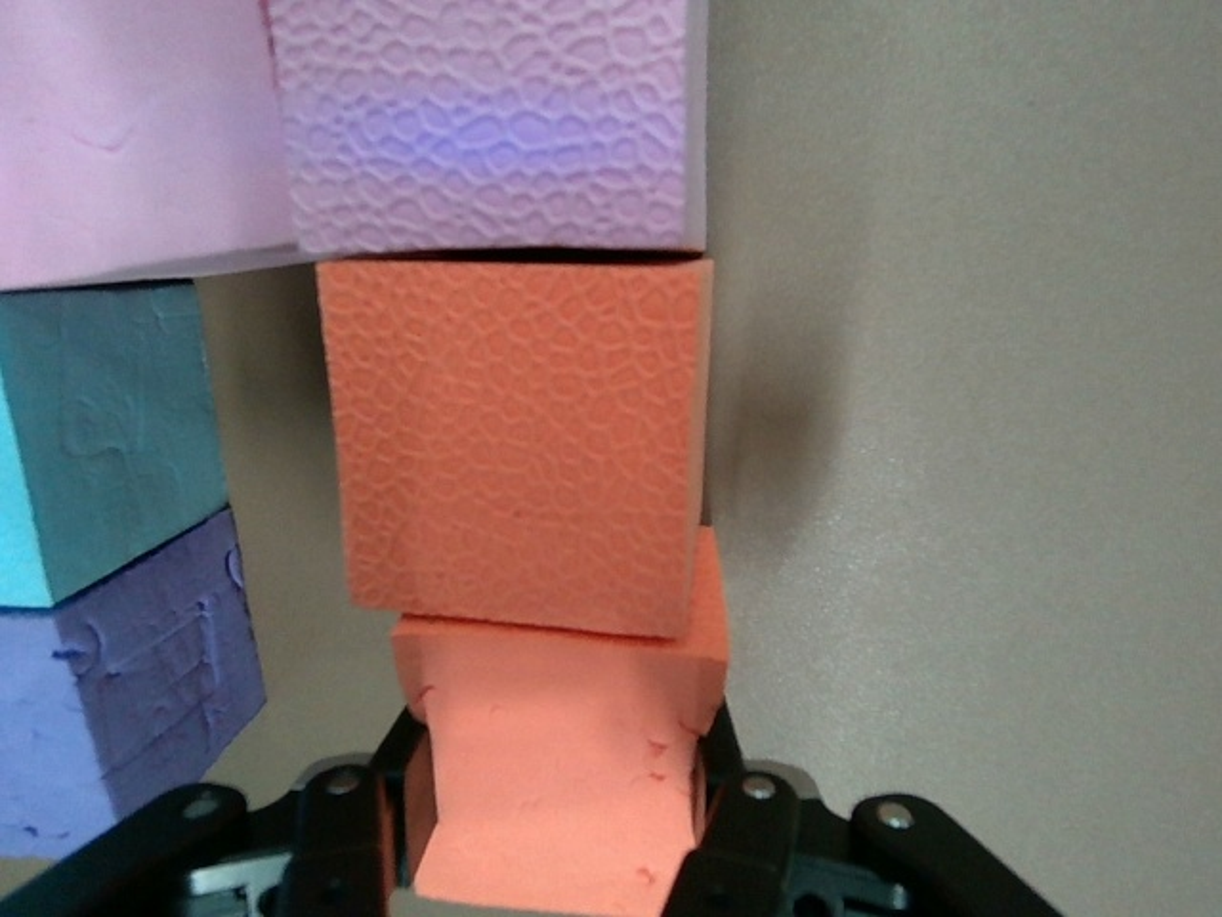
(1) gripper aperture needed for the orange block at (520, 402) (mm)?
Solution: 57 mm or so.
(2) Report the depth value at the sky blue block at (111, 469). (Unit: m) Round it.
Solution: I'd say 0.16 m.
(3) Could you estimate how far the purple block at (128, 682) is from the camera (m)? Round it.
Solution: 0.16 m or so.
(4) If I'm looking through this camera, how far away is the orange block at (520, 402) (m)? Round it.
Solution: Depth: 0.11 m.
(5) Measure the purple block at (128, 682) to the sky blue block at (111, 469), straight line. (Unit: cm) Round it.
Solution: Looks like 5 cm.
